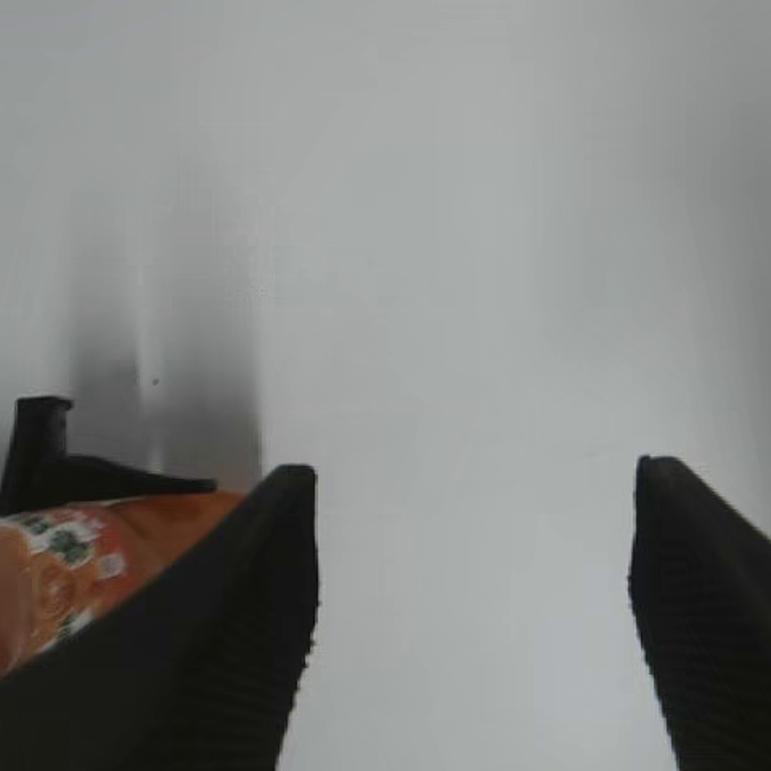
<question>Fingertips: closer than 34 centimeters to the bottle? True or false?</question>
<answer>True</answer>
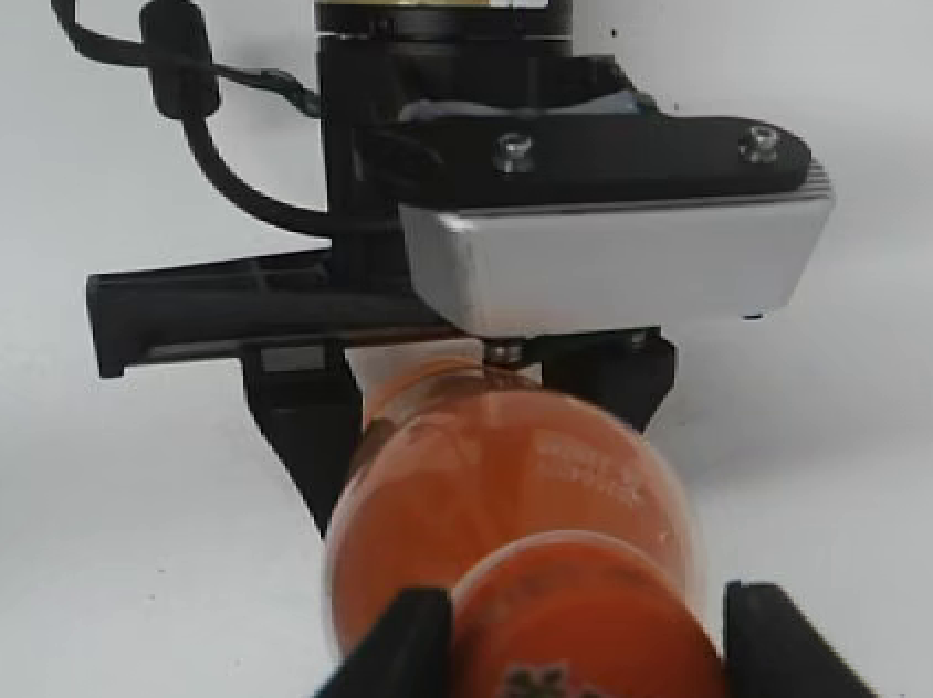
<question>Fingertips: closer than 3 centimeters to the orange cap? True or false?</question>
<answer>True</answer>
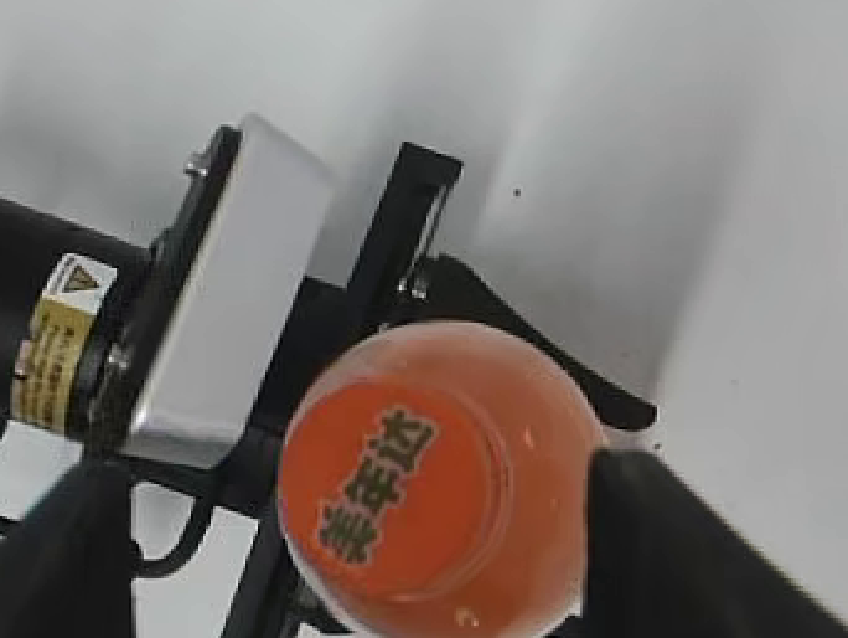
<question>Fingertips: closer than 2 centimeters to the bottle? True or false?</question>
<answer>False</answer>
